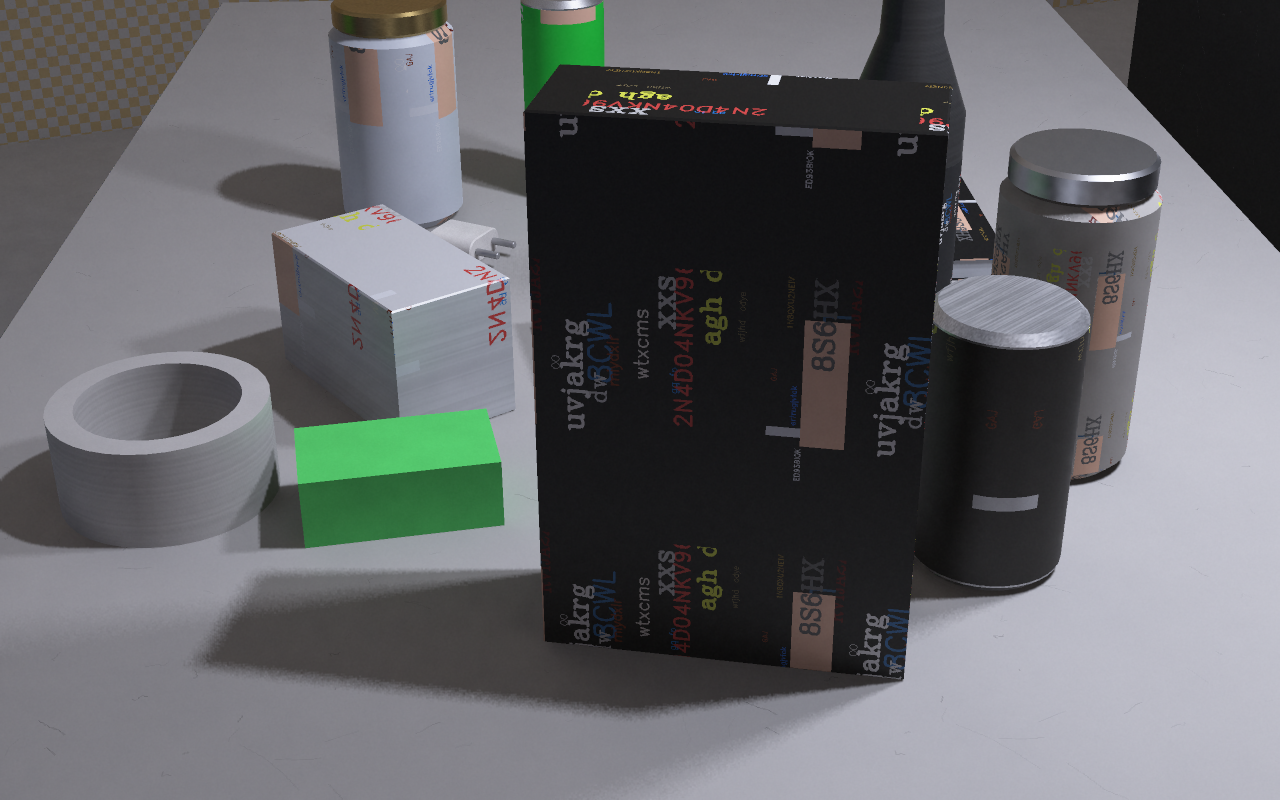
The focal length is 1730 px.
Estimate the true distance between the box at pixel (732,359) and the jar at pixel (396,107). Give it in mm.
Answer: around 490 mm
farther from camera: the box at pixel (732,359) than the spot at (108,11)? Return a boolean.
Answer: false
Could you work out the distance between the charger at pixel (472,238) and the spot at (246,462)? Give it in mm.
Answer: around 303 mm
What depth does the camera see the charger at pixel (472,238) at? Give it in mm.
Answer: around 1046 mm
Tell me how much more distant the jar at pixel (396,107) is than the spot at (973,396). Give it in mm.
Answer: around 359 mm
